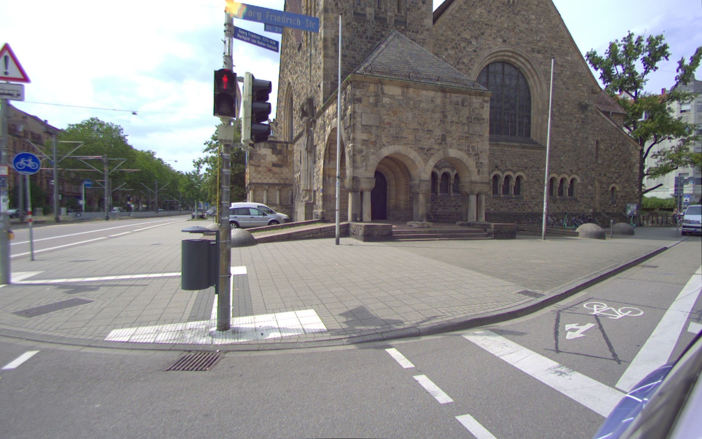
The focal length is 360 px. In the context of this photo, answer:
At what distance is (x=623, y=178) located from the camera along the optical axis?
3127 cm

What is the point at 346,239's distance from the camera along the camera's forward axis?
14248 millimetres

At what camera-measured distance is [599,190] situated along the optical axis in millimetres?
30692

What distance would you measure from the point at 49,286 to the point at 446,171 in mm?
22734

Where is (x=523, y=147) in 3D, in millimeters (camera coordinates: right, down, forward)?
(13087, -4780, 26802)

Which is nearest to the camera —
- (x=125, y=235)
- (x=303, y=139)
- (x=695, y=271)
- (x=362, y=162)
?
(x=695, y=271)

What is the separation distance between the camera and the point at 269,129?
15.5 feet

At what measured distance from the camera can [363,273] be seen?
7.93 metres

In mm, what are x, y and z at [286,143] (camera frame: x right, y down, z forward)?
(-4969, -5724, 30197)

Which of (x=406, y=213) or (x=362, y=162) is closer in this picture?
(x=362, y=162)

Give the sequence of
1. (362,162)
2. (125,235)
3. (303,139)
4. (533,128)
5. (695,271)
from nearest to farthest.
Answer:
(695,271) → (362,162) → (125,235) → (303,139) → (533,128)

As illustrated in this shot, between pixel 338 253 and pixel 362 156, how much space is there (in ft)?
19.5

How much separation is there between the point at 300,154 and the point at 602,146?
1003 inches

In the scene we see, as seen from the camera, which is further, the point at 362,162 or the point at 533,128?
the point at 533,128

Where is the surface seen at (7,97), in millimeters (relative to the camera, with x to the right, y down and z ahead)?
(-6706, -2239, 7181)

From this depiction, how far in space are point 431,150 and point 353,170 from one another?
12.6ft

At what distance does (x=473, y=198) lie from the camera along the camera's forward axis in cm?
1739

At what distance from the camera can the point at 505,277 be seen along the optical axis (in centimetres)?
739

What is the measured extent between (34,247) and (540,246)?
18630 mm

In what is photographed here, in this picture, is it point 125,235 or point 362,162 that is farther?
point 125,235

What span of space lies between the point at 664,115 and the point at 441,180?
38.4 m

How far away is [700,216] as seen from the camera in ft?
73.3

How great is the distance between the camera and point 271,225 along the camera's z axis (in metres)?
19.7
